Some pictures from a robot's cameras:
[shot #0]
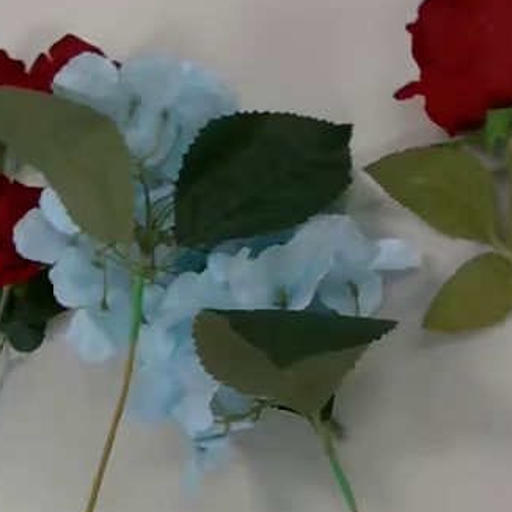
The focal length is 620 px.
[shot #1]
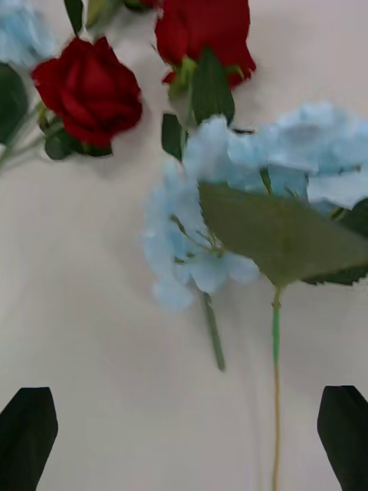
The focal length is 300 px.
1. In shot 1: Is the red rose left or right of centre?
left
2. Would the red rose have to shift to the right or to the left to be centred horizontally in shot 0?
left
